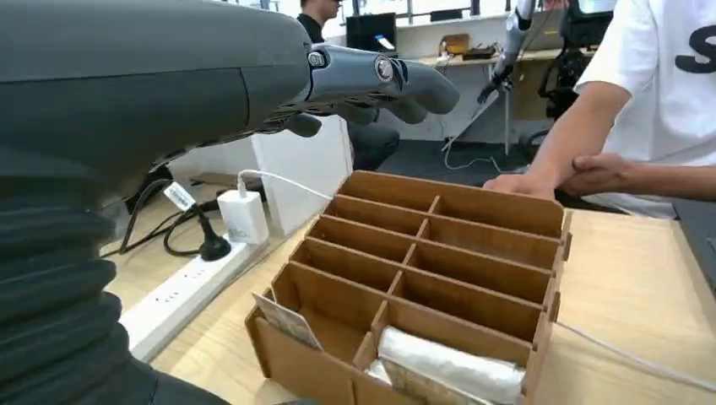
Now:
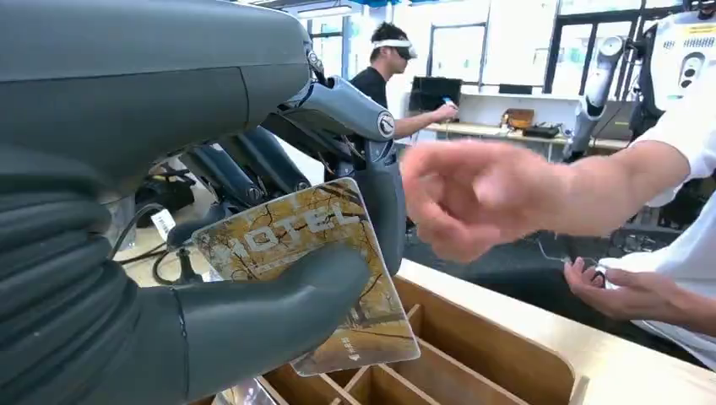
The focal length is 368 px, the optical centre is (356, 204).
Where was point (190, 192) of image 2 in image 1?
[167, 171]
